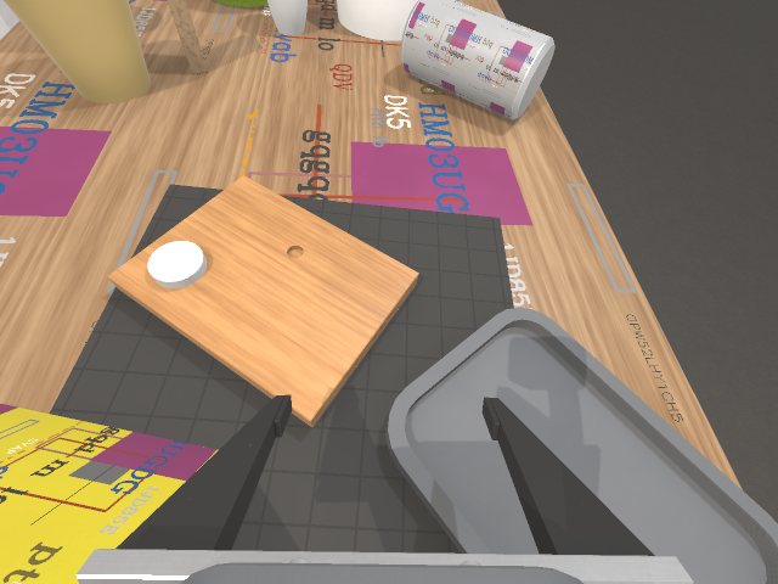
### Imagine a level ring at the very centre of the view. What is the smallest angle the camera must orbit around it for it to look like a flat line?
57 deg.

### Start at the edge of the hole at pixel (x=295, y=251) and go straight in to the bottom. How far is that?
0.4 cm.

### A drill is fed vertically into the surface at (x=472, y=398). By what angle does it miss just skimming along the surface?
90 deg.

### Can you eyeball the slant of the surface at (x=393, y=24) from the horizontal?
87 deg.

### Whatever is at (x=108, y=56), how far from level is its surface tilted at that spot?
81 deg.

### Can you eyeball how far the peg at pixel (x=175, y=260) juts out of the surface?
0.6 cm.

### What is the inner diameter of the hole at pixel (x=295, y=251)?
1.0 cm.

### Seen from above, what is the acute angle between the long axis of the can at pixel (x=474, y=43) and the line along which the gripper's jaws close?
33 deg.

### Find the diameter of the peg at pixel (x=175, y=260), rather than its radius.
2.9 cm.

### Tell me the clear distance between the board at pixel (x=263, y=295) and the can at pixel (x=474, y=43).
19.1 cm.

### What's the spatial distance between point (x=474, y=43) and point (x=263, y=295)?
26.8 cm.

